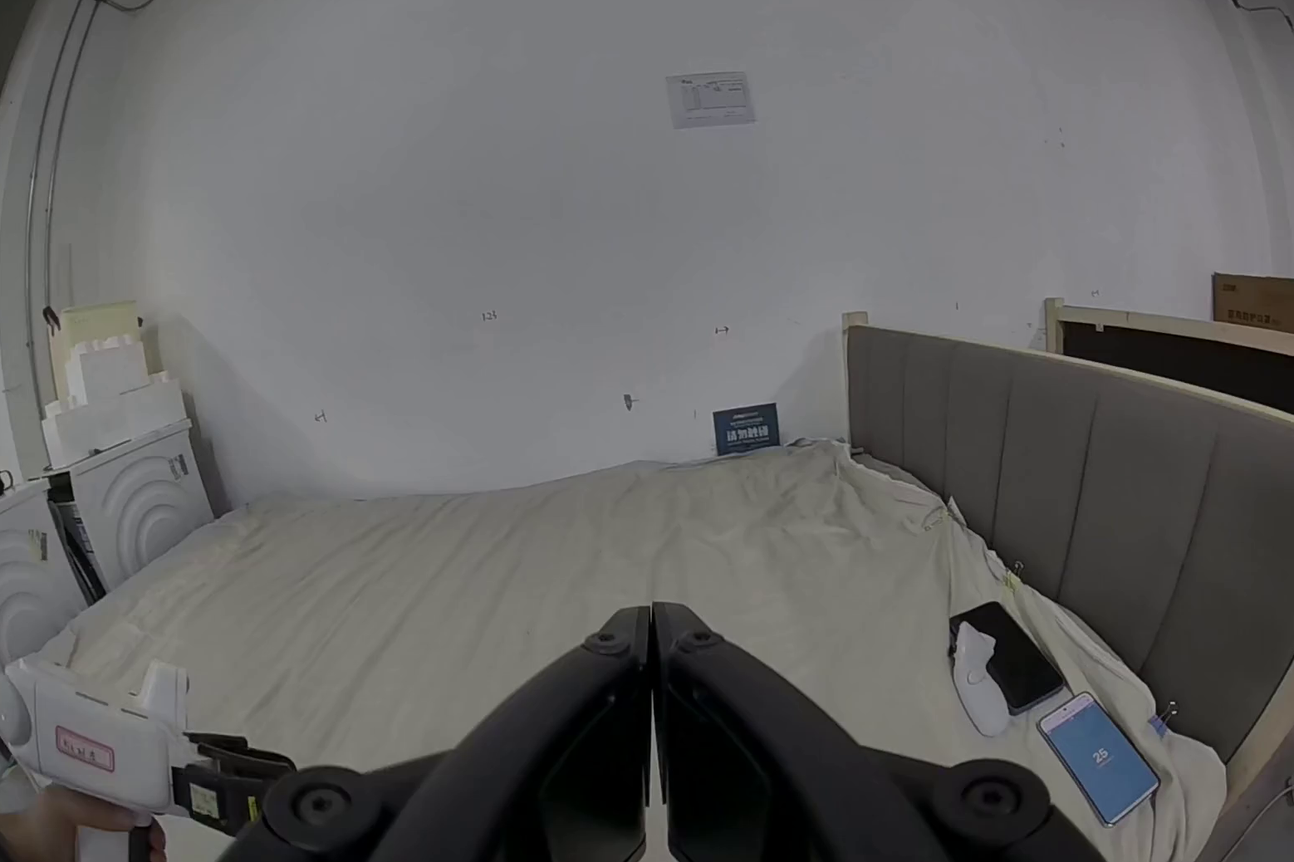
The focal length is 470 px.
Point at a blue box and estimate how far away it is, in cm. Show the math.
Location: (745, 427)
Edges: (715, 434), (778, 424)
Apparent span = √((778 − 715)² + (434 − 424)²) = 64 px
Actual span ≈ 18.1 cm
Depth = focal length × actual span ÷ apparent span = 470 × 18.1 ÷ 64 = 132.9 cm
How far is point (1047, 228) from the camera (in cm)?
117.8
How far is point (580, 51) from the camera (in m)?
1.064
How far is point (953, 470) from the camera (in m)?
0.686
